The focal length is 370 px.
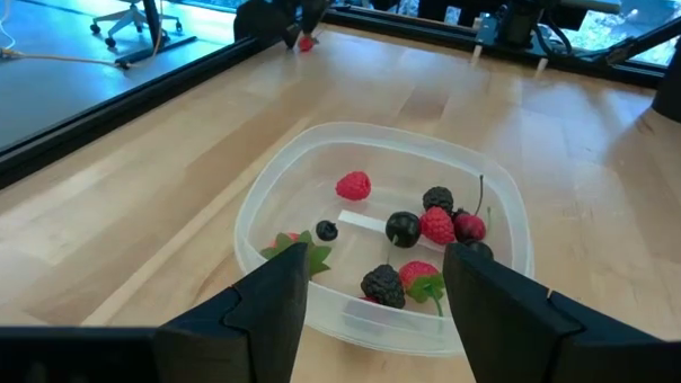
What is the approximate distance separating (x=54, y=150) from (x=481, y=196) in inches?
13.71

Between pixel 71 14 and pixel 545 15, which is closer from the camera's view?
pixel 545 15

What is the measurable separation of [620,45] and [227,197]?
2.115 feet

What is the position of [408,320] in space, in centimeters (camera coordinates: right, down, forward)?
(3.1, 5.8, 16.3)

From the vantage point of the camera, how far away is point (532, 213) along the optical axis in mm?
309

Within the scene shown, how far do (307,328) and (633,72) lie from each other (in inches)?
25.86

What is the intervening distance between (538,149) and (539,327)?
0.390 m

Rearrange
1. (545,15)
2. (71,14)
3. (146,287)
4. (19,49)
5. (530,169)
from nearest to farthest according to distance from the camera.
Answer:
(146,287)
(530,169)
(545,15)
(19,49)
(71,14)

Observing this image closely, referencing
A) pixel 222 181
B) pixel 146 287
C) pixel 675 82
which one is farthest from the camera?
pixel 675 82

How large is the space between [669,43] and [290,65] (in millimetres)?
583

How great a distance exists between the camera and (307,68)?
51.7cm

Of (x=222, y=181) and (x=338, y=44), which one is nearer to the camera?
(x=222, y=181)

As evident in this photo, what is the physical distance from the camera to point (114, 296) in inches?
8.24

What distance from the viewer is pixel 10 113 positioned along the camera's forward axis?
1723 millimetres

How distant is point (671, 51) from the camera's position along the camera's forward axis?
57.4cm

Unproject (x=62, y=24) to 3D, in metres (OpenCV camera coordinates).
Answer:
(-2.069, -1.246, 2.696)

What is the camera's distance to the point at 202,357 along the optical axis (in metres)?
0.042

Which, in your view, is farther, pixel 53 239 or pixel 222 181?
pixel 222 181

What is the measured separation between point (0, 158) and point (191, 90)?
19.9cm

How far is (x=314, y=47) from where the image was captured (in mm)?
590

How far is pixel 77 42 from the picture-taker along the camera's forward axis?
2459 mm

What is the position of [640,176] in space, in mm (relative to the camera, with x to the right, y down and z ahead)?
(311, -16, 375)

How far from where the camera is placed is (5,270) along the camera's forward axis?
215mm
